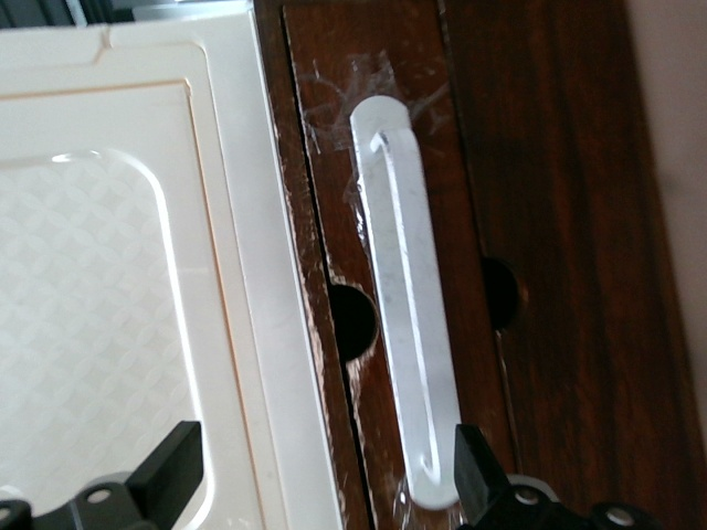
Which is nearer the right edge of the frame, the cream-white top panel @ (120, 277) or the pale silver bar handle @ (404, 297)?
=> The pale silver bar handle.
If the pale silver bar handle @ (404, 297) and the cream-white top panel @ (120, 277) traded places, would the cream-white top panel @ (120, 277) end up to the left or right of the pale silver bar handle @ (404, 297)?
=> Right.
